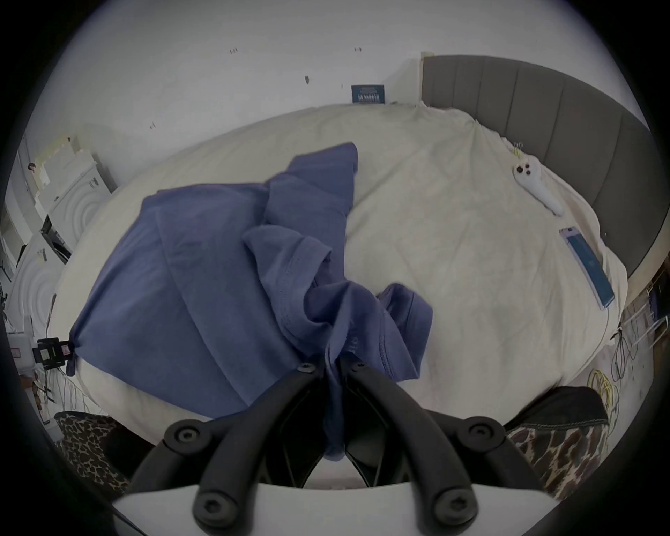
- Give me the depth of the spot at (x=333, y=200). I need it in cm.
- 21.6 cm from the camera.
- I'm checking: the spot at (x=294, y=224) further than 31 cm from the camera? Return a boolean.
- False
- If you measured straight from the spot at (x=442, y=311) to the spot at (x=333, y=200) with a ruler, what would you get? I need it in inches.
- Best guess: 6.3 in.
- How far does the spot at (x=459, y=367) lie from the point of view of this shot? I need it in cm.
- I'd estimate 11.8 cm.
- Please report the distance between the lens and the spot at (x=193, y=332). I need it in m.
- The camera is 0.149 m from the spot at (x=193, y=332).
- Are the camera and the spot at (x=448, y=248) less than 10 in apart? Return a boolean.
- True
